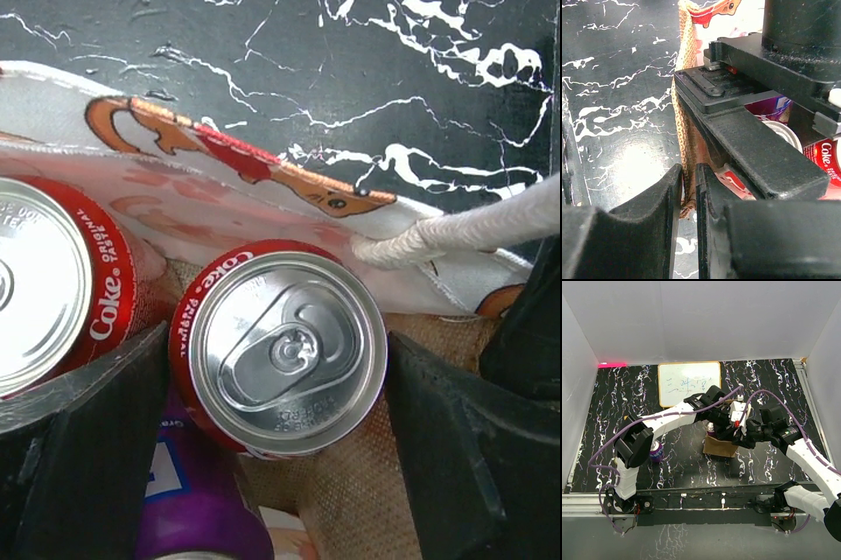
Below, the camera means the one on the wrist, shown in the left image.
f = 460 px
how far is the red Coke can @ (291, 350) away from the gripper tips
Give it in mm.
Answer:
Approx. 32 millimetres.
